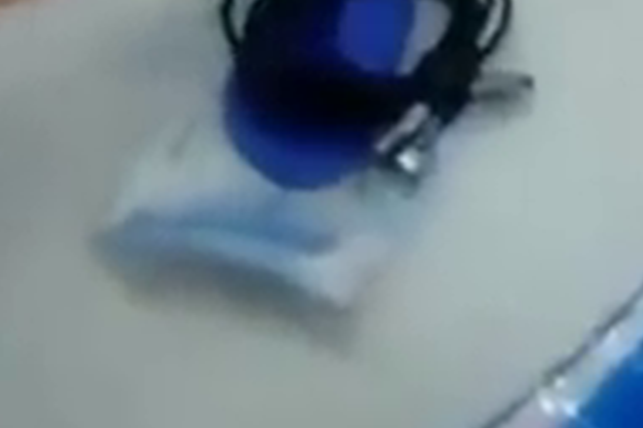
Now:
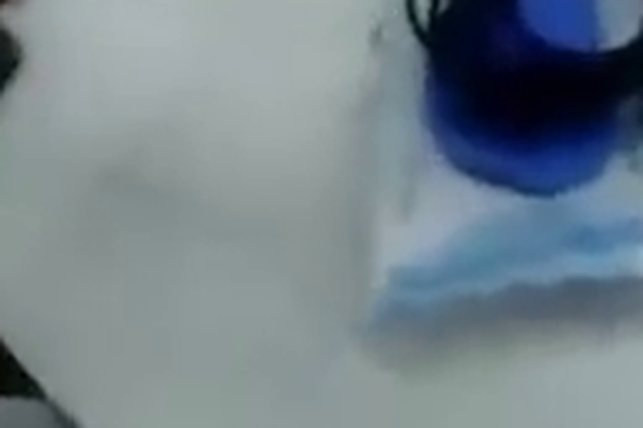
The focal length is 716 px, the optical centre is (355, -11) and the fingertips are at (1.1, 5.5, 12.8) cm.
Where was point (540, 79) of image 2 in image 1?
[314, 82]
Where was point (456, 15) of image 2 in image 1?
[279, 6]
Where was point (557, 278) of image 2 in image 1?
[248, 262]
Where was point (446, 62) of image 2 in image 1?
[254, 43]
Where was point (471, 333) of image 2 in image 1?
[182, 285]
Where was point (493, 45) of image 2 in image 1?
[297, 41]
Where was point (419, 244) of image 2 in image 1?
[169, 190]
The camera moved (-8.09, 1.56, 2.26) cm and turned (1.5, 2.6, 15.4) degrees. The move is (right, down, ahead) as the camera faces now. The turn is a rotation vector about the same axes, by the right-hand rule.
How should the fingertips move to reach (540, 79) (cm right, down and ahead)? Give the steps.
Same point in image 1: (314, 82)
Lens distortion: small
With the camera's turn undone = (314, 82) rotated by (-1.5, -2.6, -15.4) degrees = (310, 113)
Disparity in x = 310 - 540 = -230 px
Pixels from centre = 310 - 355 = -45 px
Depth = (focal length * move right - pixels from centre * move ahead) / disparity = (716 * (-8.09) - (-45) * 2.26) / (-230) = (-5792.44 - (-101.7)) / (-230) = -5690.74 / (-230) = 24.7 cm
Right of the camera: about 6.6 cm
Down from the camera: about 3.2 cm
Offset = (right, down, depth) - fingertips = (6.6, 3.2, 24.7) - (1.1, 5.5, 12.8) = (5.5, -2.3, 11.9) cm
Between the fingers? no
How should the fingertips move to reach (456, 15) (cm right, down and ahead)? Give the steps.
Same point in image 1: (279, 6)
Lens distortion: small
With the camera's turn undone = (279, 6) rotated by (-1.5, -2.6, -15.4) degrees = (256, 49)
Disparity in x = 256 - 456 = -200 px
Pixels from centre = 256 - 355 = -99 px
Depth = (focal length * move right - pixels from centre * move ahead) / disparity = (716 * (-8.09) - (-99) * 2.26) / (-200) = (-5792.44 - (-223.74)) / (-200) = -5568.7 / (-200) = 27.8 cm
Right of the camera = (x - centre x) * depth / focal length = (456 - 355) * 27.8 / 716 = 3.9 cm
Down from the camera = (y - centre y) * depth / focal length = (15 - (-11)) * 27.8 / 716 = 1.0 cm
Offset = (right, down, depth) - fingertips = (3.9, 1.0, 27.8) - (1.1, 5.5, 12.8) = (2.8, -4.5, 15.0) cm
Between the fingers? no
